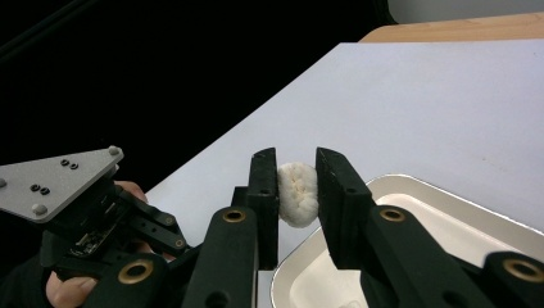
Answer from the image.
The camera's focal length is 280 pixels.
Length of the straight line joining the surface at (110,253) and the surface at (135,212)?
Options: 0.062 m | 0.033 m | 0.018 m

0.033 m

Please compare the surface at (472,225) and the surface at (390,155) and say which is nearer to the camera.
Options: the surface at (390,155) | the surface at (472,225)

the surface at (472,225)

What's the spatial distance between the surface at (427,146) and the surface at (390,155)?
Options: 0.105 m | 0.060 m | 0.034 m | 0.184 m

0.034 m

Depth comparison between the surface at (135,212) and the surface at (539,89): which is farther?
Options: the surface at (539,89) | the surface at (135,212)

the surface at (539,89)

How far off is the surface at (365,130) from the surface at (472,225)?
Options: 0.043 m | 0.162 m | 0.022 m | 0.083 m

0.162 m

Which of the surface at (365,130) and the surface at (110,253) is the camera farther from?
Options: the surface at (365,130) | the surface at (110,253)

the surface at (365,130)

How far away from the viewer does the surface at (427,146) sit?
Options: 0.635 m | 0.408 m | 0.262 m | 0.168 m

0.262 m

